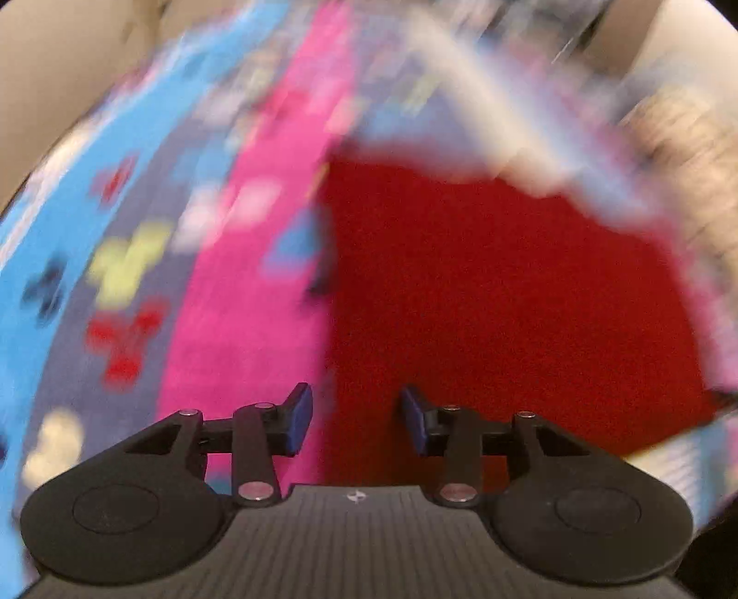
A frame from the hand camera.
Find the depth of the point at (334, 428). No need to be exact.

19 cm

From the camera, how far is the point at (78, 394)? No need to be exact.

16 cm

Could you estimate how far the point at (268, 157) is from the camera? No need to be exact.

32 cm

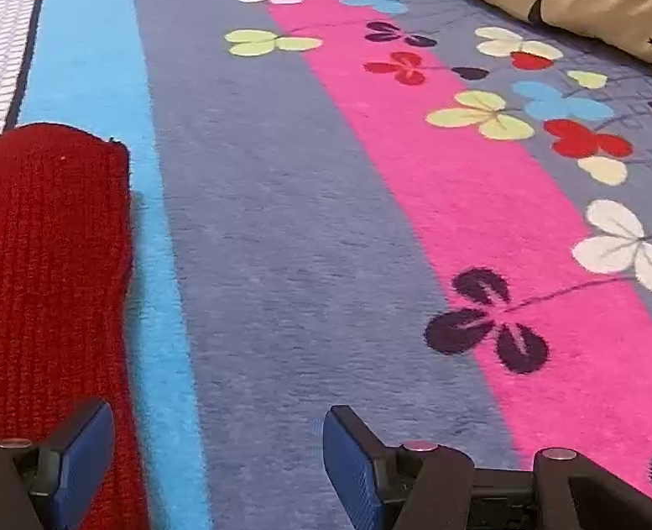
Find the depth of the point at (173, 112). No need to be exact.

41 cm

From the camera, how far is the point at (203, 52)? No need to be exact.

49 cm

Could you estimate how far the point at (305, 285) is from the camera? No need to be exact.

30 cm

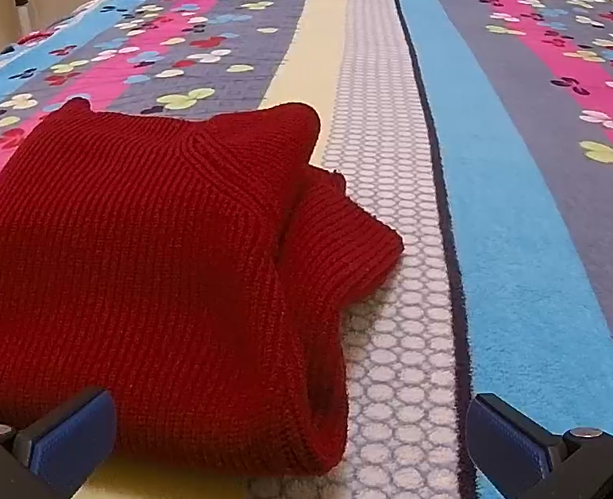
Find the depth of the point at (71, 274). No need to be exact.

31 cm

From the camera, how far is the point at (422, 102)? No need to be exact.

71 cm

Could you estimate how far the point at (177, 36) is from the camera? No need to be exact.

102 cm

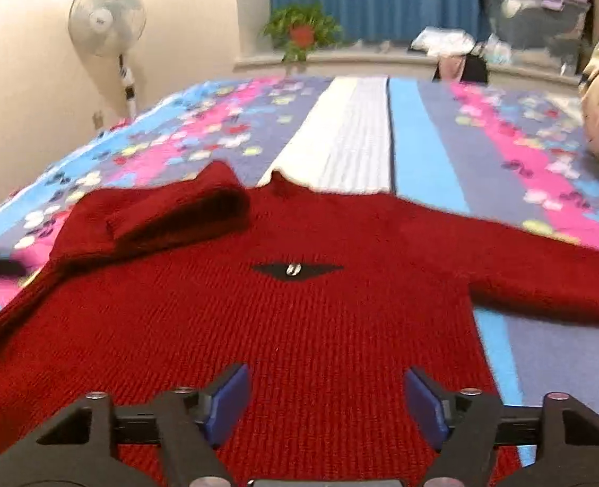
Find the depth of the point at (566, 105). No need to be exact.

114 cm

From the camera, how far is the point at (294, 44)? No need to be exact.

191 cm

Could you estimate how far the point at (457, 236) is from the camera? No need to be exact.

40 cm

